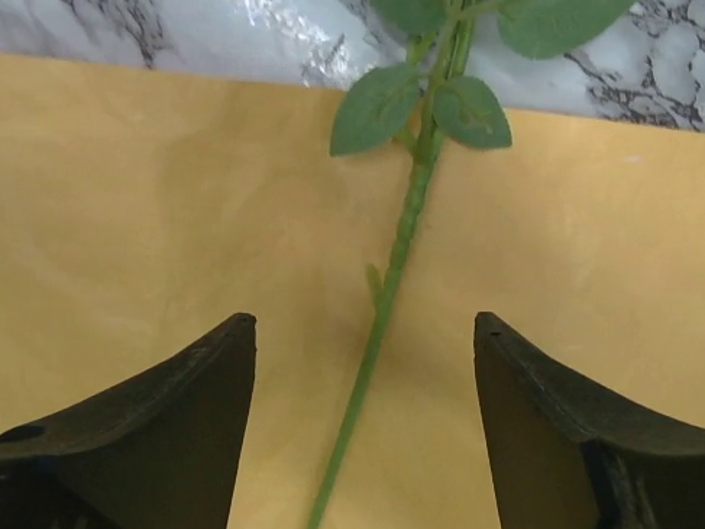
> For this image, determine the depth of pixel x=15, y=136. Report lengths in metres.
0.175 m.
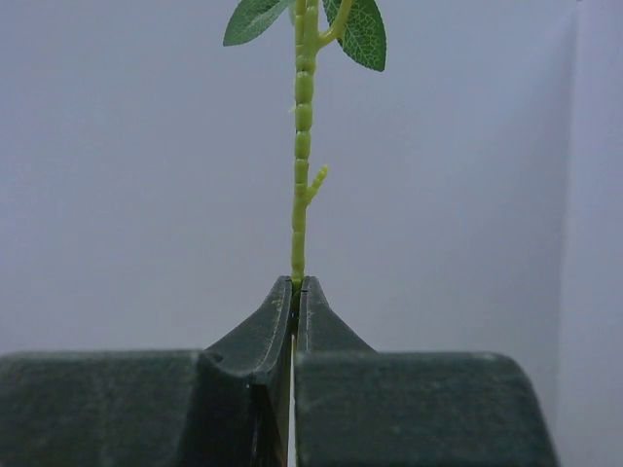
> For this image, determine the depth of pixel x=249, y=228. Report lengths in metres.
0.653 m.
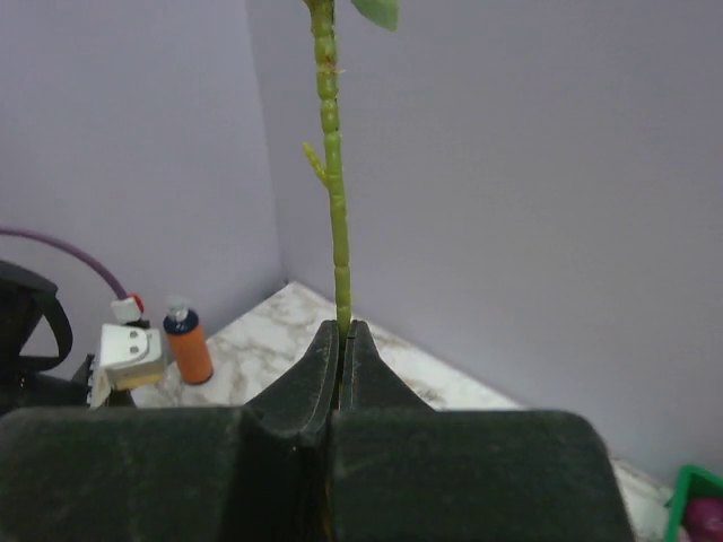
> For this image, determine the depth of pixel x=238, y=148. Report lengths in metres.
0.789 m.
